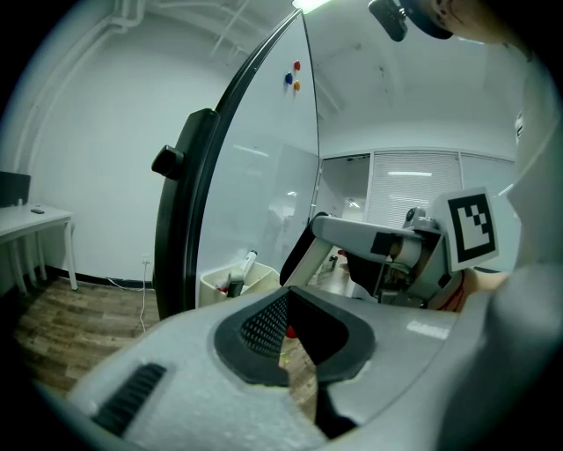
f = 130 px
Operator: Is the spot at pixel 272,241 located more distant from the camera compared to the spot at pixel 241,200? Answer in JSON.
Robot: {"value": true}
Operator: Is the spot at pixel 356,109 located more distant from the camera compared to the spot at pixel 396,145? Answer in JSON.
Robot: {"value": true}
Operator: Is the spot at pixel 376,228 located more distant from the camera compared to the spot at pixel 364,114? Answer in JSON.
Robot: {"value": false}
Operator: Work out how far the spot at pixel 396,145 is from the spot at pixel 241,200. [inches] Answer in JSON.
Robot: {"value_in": 93.2}
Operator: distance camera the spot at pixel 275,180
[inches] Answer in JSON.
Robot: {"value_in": 11.7}
